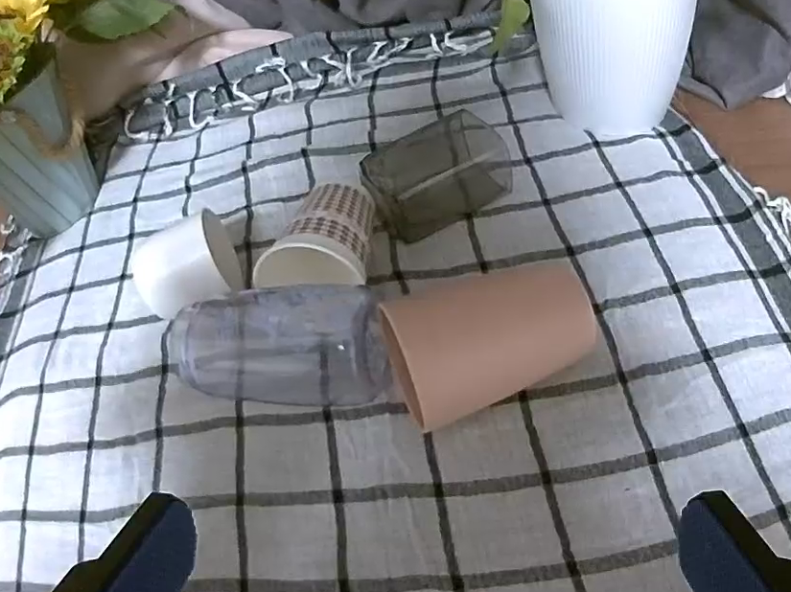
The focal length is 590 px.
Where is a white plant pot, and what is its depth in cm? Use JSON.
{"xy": [616, 34], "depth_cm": 38.3}
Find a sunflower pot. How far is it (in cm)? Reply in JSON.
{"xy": [34, 164], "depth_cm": 44.3}
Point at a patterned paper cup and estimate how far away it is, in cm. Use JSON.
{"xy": [322, 246], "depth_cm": 33.7}
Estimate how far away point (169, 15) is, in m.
0.479
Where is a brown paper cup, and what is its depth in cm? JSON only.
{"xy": [472, 341], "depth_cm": 29.2}
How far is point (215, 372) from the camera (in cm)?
32.0
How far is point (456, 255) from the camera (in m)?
0.411
